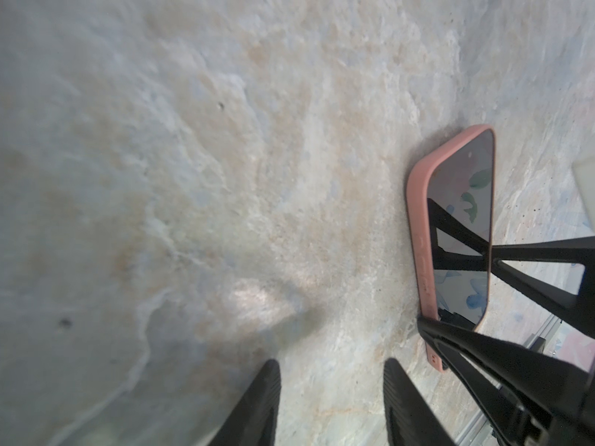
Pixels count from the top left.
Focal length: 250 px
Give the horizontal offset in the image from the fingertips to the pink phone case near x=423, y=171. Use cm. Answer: Just about 4.4 centimetres right.
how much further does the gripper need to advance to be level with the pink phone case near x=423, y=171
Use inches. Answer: It's 2.1 inches.
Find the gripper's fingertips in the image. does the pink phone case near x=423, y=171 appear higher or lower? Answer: In the image, the pink phone case near x=423, y=171 appears higher than the gripper's fingertips.
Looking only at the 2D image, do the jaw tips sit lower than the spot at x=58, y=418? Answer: No.
